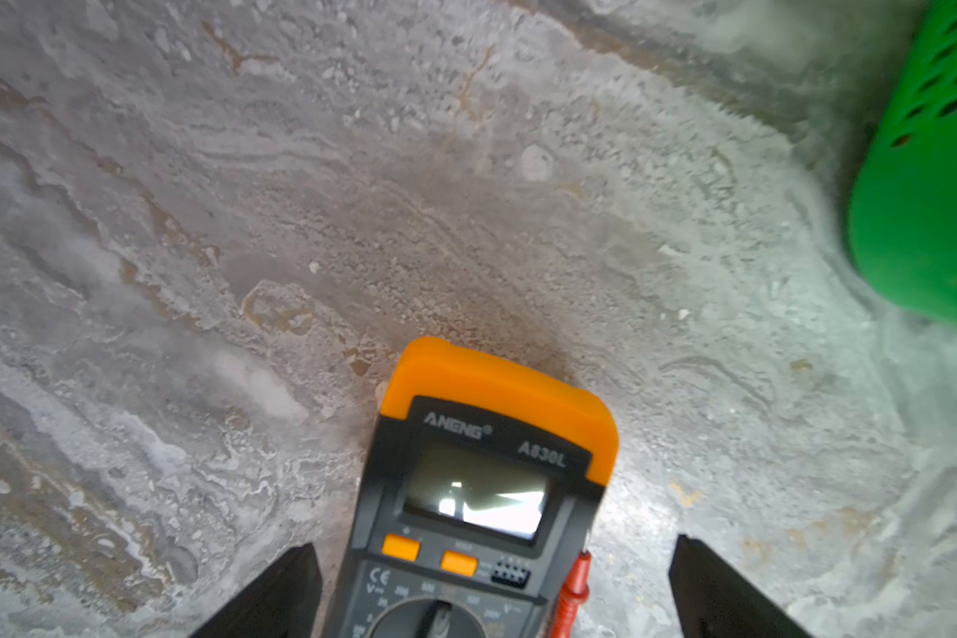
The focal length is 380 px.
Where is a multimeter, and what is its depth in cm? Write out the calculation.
Position in the image: (491, 458)
Endpoints: (357, 500), (573, 561)
Apparent size = √((573 - 357)² + (561 - 500)²) = 224 px
Physical size ≈ 6.4 cm
Depth = focal length · physical size / apparent size = 380 · 6.4 / 224 = 10.9 cm
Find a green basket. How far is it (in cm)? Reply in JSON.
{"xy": [939, 143], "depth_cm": 9.4}
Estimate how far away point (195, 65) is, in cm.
10.4
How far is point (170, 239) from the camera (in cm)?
11.1
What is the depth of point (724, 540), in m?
0.150
